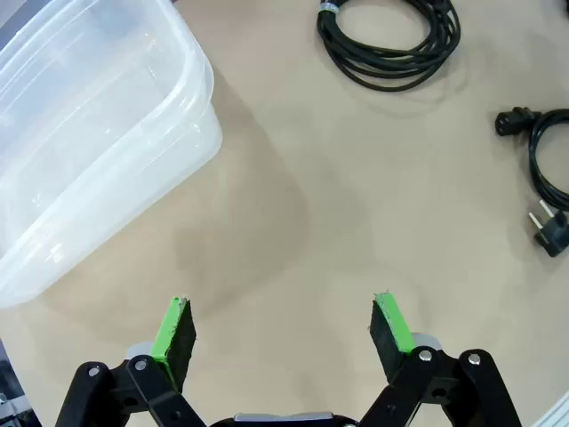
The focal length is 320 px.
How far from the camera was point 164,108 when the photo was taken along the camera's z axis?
0.505 ft

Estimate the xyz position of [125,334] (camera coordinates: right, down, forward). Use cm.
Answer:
(-14.5, 10.5, 26.0)

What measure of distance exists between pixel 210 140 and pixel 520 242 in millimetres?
274

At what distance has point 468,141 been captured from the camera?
0.804 feet

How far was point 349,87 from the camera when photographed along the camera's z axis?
264mm

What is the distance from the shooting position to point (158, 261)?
0.264 metres

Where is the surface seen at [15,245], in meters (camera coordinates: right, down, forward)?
(-0.180, 0.017, 0.163)

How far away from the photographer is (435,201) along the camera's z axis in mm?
243

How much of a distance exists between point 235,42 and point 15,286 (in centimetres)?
30.5

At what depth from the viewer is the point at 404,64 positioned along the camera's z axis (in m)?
0.244

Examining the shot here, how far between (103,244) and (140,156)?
15.0 cm

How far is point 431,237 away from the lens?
9.45 inches

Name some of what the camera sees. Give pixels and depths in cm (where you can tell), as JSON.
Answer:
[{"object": "clear plastic tub", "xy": [89, 133]}, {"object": "thin coil", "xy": [391, 78], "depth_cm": 25.5}]

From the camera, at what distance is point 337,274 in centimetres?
24.6

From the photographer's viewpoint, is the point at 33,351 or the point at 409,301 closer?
the point at 409,301

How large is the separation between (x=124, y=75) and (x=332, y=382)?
0.353 metres

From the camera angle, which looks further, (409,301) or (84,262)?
(84,262)
